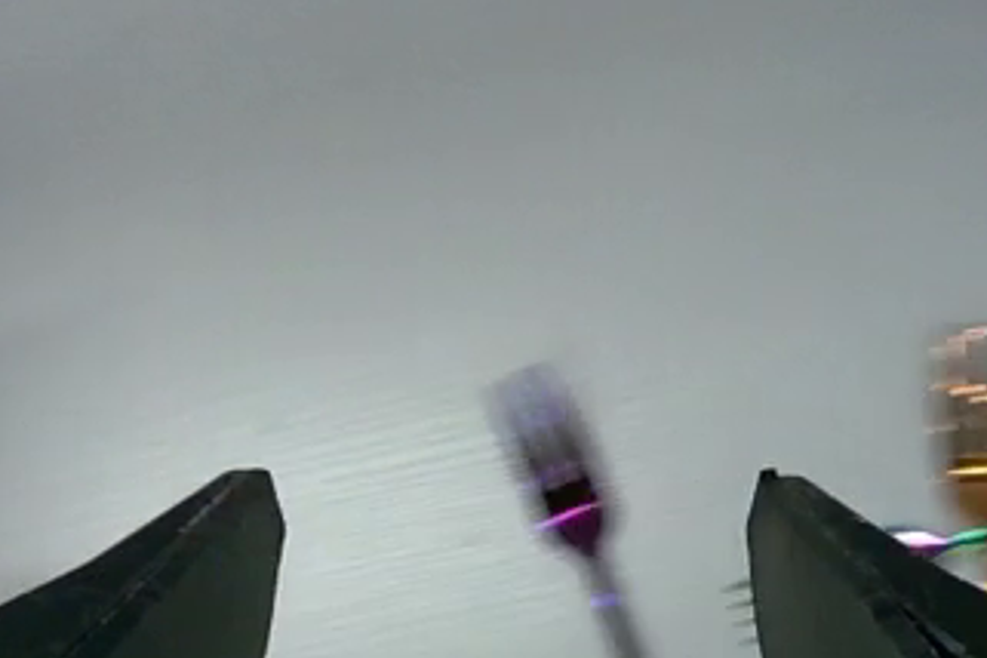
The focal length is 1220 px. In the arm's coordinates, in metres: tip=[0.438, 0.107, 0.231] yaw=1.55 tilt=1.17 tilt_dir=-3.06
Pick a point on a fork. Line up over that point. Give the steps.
Fork: pixel (607, 582)
Spot straight below the gripper: (713, 622)
Offset right in the picture ≈ -0.031 m
Offset up in the picture ≈ 0.013 m
Picture right, in the arm's axes = (cos(yaw), sin(yaw)) = (cos(1.55), sin(1.55)) = (0.021, 1.000)
Picture up, in the arm's axes = (-sin(yaw), cos(yaw)) = (-1.000, 0.021)
Move = offset right × picture right + offset up × picture up = -0.031 × (0.021, 1.000) + 0.013 × (-1.000, 0.021) = (-0.014, -0.031) m
Goal = tip + move = (0.438, 0.107) + (-0.014, -0.031) = (0.424, 0.076) m
Length of the move = √((-0.014)² + (-0.031)²) = 0.034 m
Already lined up (within 0.02 m)? 0.034 ≥ 0.02, so no
